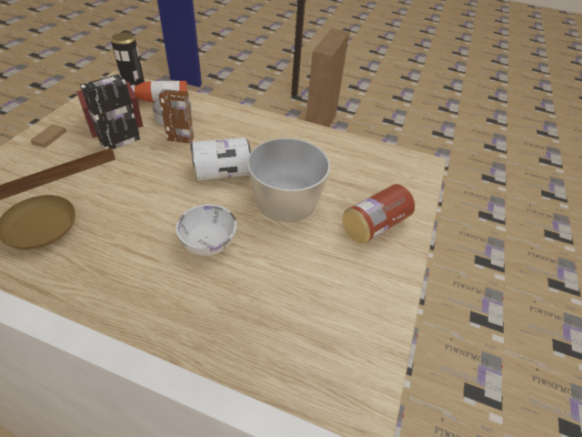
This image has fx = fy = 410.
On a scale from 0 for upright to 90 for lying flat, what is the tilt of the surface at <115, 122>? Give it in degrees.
0
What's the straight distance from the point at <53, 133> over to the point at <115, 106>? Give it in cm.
17
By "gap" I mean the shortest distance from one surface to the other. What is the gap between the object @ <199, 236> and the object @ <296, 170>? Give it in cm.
6
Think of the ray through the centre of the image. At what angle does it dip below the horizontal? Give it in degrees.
47
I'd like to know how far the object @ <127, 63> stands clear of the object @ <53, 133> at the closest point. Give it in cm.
18
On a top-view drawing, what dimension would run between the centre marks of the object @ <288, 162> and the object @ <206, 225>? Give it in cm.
17
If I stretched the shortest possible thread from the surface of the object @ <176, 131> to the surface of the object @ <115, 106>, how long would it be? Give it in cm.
6
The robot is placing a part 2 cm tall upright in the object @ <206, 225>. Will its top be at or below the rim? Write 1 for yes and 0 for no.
1
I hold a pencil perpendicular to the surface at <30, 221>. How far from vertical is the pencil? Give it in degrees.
0
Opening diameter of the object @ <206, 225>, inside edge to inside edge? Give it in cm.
9
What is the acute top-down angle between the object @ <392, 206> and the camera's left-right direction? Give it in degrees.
37
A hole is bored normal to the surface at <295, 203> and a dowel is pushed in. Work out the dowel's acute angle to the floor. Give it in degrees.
8
